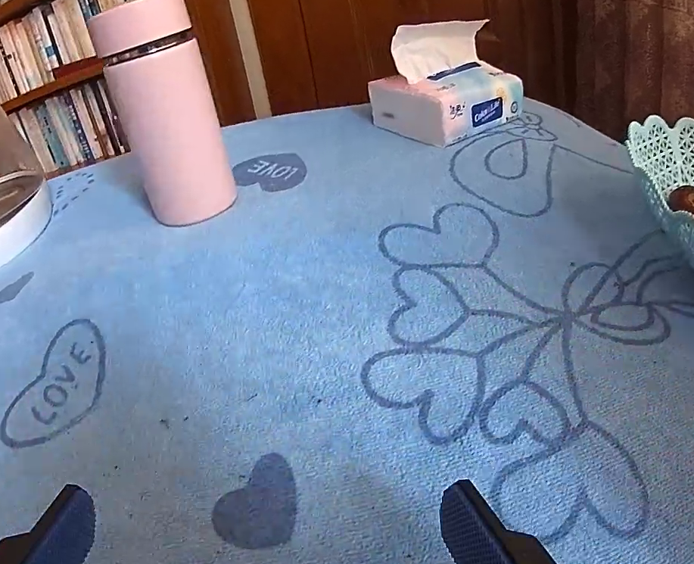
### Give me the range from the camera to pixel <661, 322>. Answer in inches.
Close to 8.0 in.

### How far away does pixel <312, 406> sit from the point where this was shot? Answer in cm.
Looks like 17.8 cm.

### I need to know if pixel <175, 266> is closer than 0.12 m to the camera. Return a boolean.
false

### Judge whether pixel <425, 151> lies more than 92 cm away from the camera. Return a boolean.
false

